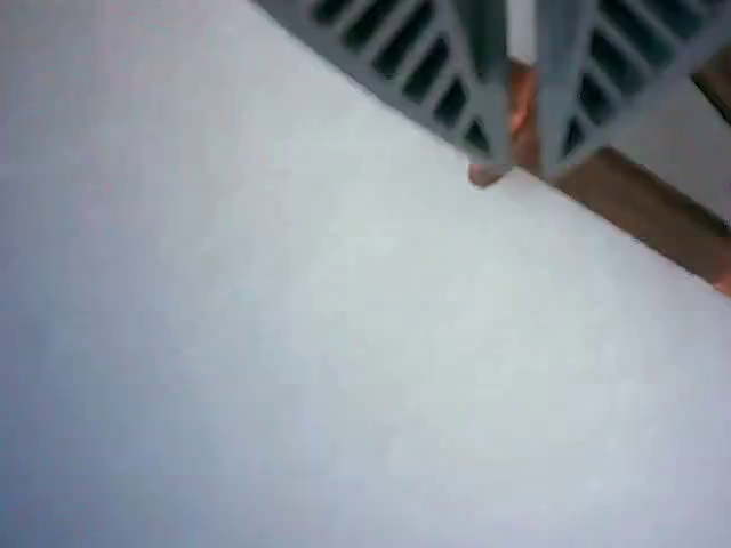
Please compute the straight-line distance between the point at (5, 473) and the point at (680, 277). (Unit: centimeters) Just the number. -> 26.0
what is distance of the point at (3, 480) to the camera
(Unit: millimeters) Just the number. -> 191
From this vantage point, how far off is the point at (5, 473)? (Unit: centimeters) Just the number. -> 19.2
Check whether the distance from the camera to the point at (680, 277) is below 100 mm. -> no
